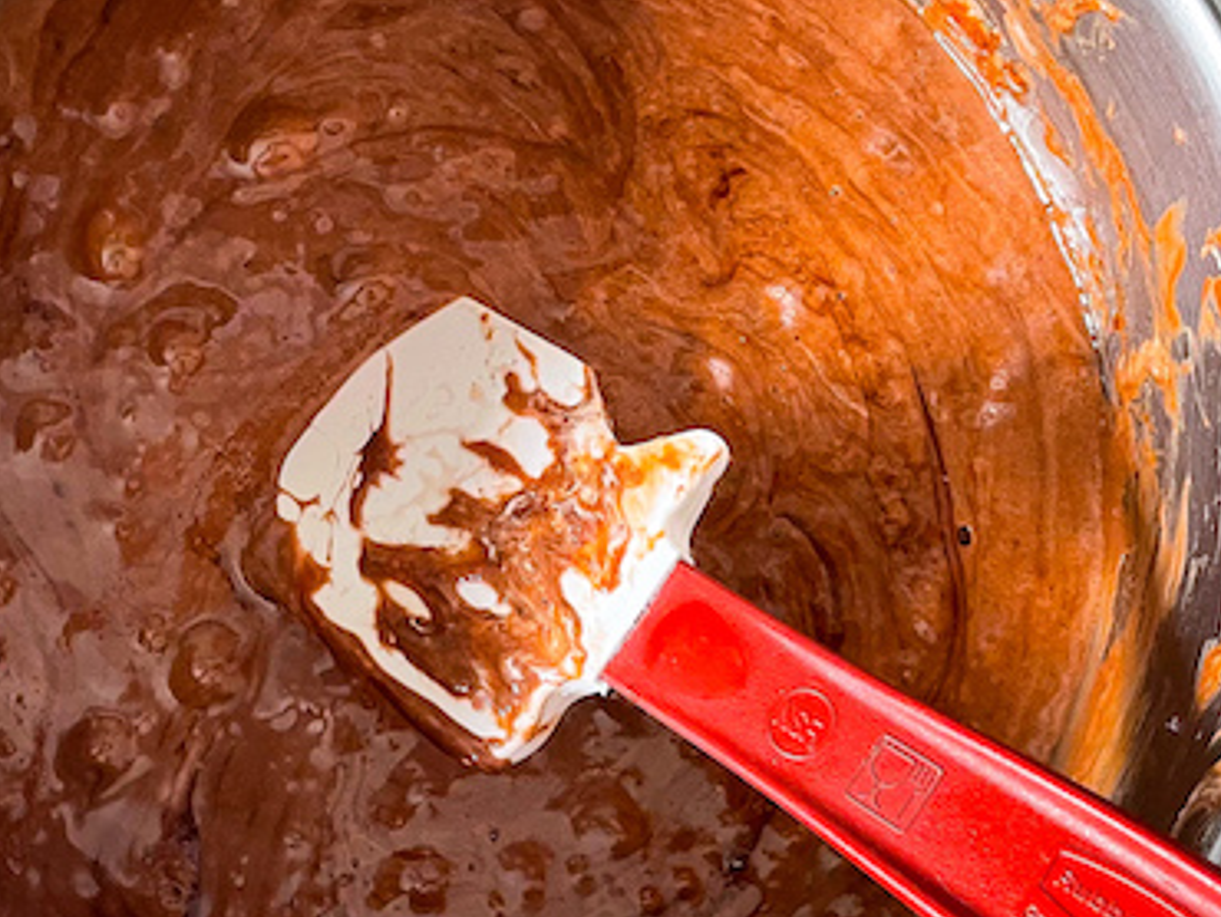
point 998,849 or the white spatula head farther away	white spatula head
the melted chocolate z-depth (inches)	14.8
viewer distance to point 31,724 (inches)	14.6
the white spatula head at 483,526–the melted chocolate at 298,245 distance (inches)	2.1
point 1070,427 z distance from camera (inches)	14.3
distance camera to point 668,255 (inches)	14.7
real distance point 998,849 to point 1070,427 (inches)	3.1
